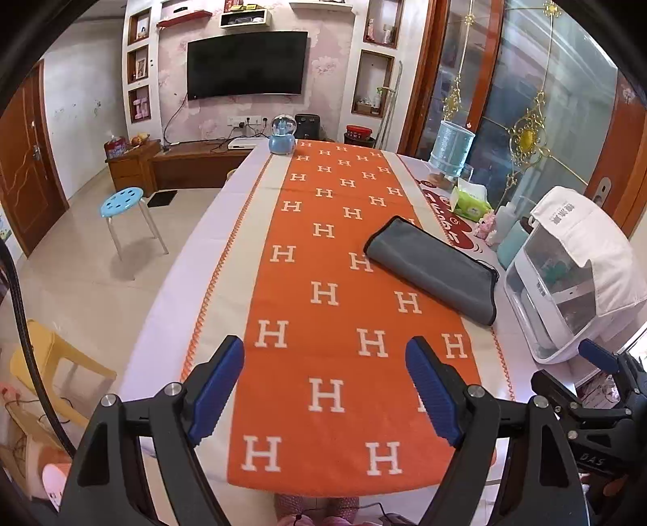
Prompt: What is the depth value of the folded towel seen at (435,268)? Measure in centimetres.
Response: 47.4 centimetres from the camera.

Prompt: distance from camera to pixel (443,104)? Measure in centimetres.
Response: 109.7 centimetres or so.

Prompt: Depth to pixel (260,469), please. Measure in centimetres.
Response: I'd estimate 21.9 centimetres.

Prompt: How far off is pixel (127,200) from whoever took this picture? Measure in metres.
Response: Depth: 1.065 metres.

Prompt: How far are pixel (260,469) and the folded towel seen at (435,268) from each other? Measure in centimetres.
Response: About 46.4 centimetres apart.

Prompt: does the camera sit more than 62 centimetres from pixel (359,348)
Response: no

